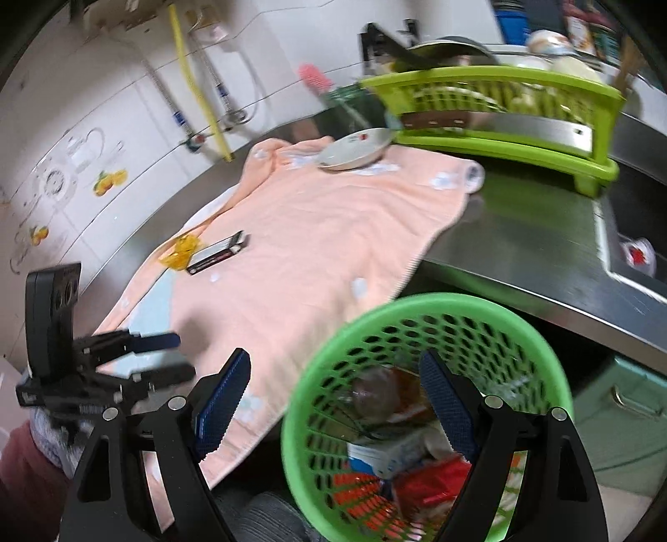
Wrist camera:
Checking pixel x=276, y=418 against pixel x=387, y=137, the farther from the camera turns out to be pixel x=387, y=137.
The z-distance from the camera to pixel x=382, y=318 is 27.6 cm.
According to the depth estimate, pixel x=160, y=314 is 38.8 cm from the camera.
